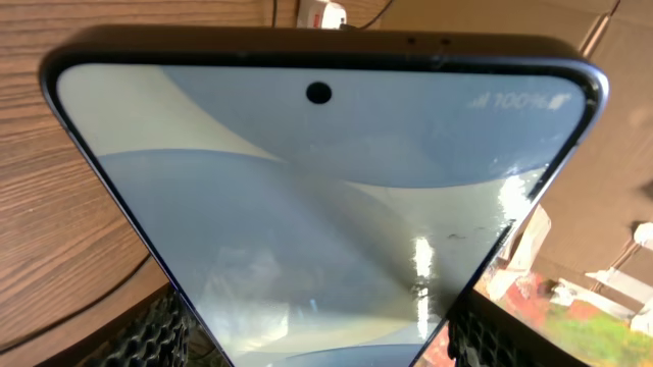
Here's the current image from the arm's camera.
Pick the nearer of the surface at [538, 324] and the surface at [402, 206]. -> The surface at [402, 206]
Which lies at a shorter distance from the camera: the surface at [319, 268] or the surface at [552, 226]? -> The surface at [319, 268]
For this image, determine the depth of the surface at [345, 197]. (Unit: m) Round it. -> 0.06 m
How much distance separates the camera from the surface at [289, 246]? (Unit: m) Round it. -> 0.07 m
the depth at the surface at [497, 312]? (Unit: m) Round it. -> 0.08 m
